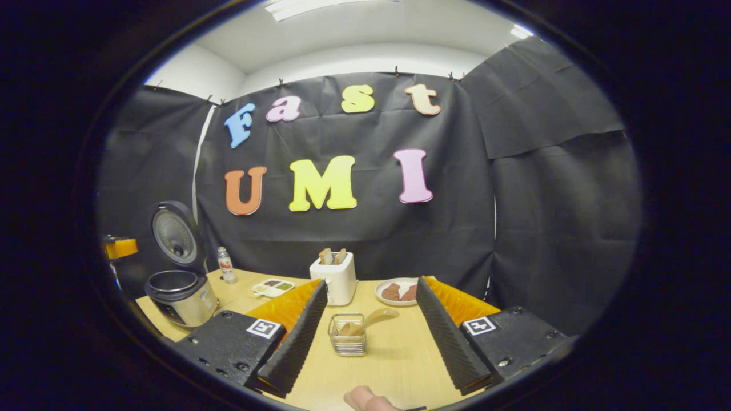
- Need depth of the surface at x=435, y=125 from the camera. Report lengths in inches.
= 35.3
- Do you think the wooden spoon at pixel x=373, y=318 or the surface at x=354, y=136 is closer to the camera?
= wooden spoon at pixel x=373, y=318
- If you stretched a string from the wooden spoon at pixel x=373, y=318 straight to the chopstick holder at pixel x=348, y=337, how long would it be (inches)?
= 4.0
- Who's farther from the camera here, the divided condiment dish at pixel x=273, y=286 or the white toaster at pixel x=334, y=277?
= divided condiment dish
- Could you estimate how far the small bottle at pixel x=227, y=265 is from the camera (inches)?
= 24.3
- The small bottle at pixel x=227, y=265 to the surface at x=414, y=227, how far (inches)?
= 36.3
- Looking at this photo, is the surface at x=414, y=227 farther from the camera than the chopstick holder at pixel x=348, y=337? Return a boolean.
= true
